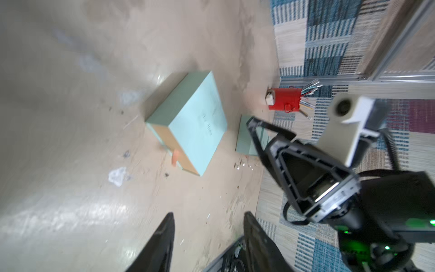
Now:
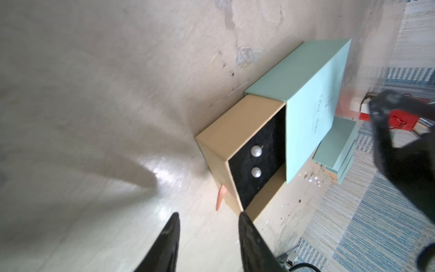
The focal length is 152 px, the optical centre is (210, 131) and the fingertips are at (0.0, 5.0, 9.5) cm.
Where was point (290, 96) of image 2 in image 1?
[170, 122]
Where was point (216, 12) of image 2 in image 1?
[89, 75]
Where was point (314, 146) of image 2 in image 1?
[216, 144]
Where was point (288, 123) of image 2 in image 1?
[178, 139]
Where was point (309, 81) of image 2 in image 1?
[183, 108]
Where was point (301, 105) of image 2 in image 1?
[185, 123]
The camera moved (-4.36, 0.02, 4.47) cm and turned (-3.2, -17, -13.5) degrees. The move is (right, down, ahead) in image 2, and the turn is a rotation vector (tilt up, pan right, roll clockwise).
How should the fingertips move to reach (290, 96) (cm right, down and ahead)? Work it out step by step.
In image 1: (170, 122)
Lens distortion: small
With the camera's turn undone = (170, 122) rotated by (3.2, 17, 13.5) degrees = (220, 110)
Shift in x = 220 - 290 = -70 px
Pixels from centre = 220 - 210 = 10 px
Depth = (focal length × move right - pixels from centre × move ahead) / shift = (152 × (-4.36) - 10 × 4.47) / (-70) = (-662.72 - 44.7) / (-70) = -707.42 / (-70) = 10.1 cm
Right of the camera = (x - centre x) × depth / focal length = (290 - 210) × 10.1 / 152 = 5.3 cm
Down from the camera = (y - centre y) × depth / focal length = (96 - 131) × 10.1 / 152 = -2.3 cm
From the fingertips = (right, down, depth) - fingertips = (5.3, -2.3, 10.1) - (0.0, 5.0, 9.5) = (5.3, -7.3, 0.6) cm
Would closing now pinch that exact spot? no
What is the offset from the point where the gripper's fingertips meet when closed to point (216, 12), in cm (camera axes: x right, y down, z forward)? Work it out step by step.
In image 1: (89, 75)
Lens distortion: small
With the camera's turn undone = (89, 75) rotated by (3.2, 17, 13.5) degrees = (162, 56)
Shift in x = 162 - 216 = -54 px
Pixels from centre = 162 - 210 = -48 px
Depth = (focal length × move right - pixels from centre × move ahead) / shift = (152 × (-4.36) - (-48) × 4.47) / (-54) = (-662.72 - (-214.56)) / (-54) = -448.16 / (-54) = 8.3 cm
Right of the camera ≈ 0.3 cm
Down from the camera ≈ -6.1 cm
From the fingertips = (right, down, depth) - fingertips = (0.3, -6.1, 8.3) - (0.0, 5.0, 9.5) = (0.3, -11.1, -1.2) cm
Would closing now pinch that exact spot? no
